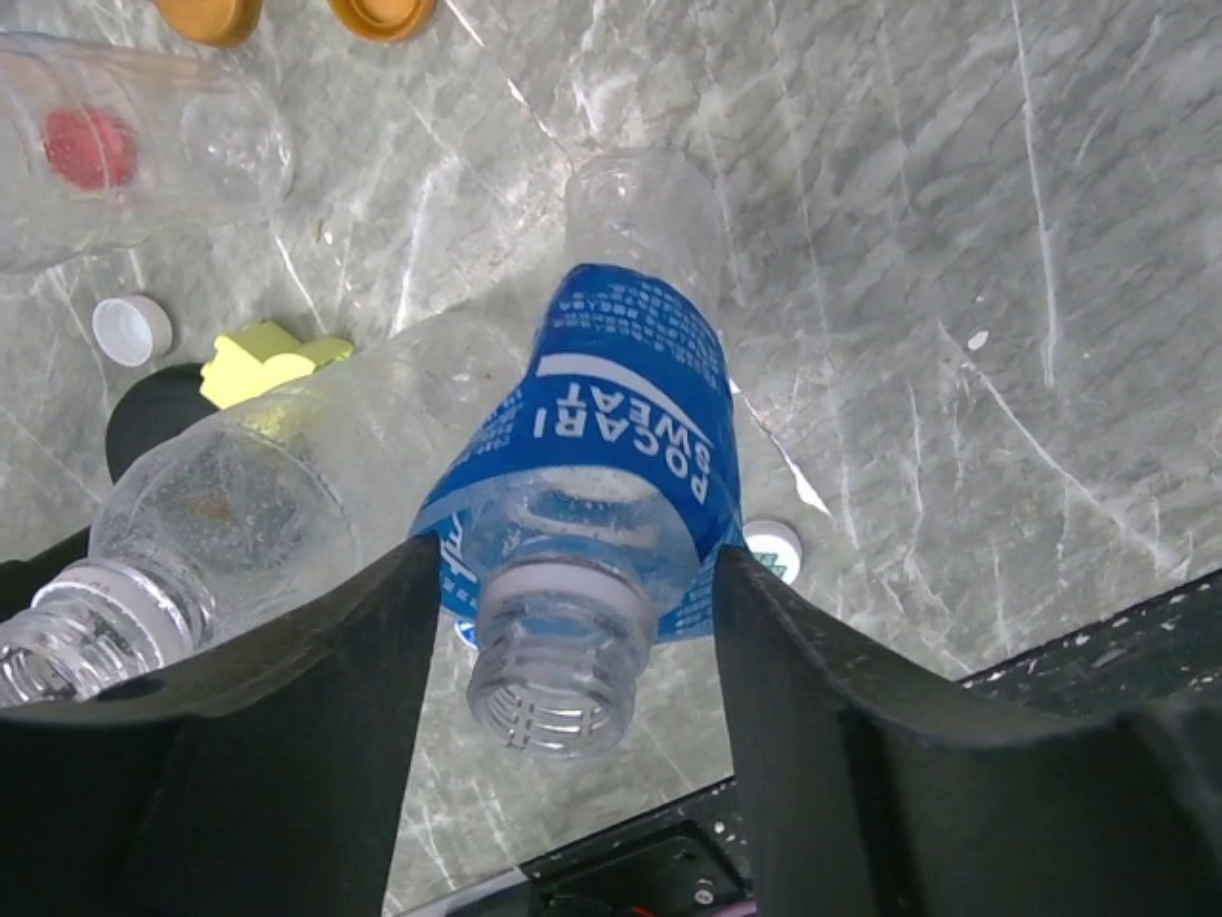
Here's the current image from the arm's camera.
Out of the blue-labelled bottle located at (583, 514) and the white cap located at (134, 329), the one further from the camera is the white cap.
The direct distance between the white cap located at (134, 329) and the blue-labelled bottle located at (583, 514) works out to 30.2cm.
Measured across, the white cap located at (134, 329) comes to 3.5cm.
